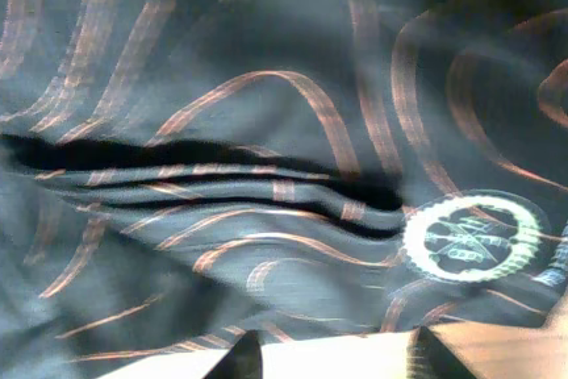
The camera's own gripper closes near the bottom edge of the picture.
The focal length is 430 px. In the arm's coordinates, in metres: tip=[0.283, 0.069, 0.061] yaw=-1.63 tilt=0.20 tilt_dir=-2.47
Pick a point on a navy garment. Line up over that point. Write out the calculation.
Navy garment: at (300, 157)
Spot straight below the gripper: (313, 218)
Offset right in the image ~ -0.003 m
Offset up in the image ~ 0.021 m
Image right, in the arm's axes = (cos(yaw), sin(yaw)) = (cos(-1.63), sin(-1.63)) = (-0.059, -0.998)
Image up, in the arm's axes = (-sin(yaw), cos(yaw)) = (0.998, -0.059)
Move = offset right * image right + offset up * image up = -0.003 * (-0.059, -0.998) + 0.021 * (0.998, -0.059) = (0.021, 0.002) m
Target = tip + move = (0.283, 0.069) + (0.021, 0.002) = (0.304, 0.071) m
Distance to move = sqrt(0.021**2 + 0.002**2) = 0.021 m
Lined up before moving (within 0.02 m)? 0.021 >= 0.02, so no
